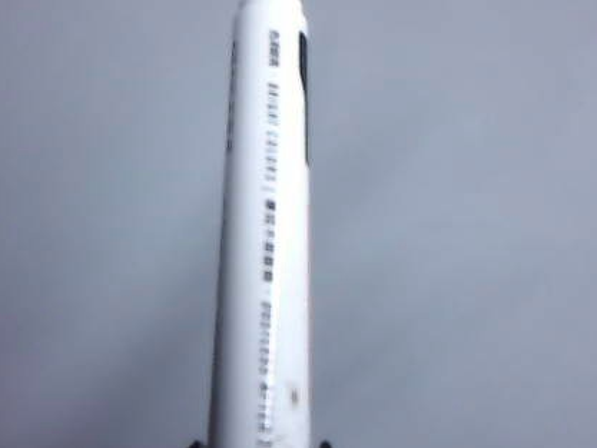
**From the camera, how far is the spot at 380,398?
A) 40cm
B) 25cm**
A

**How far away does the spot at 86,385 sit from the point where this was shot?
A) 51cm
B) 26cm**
A

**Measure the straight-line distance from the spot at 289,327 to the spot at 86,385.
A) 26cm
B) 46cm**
B

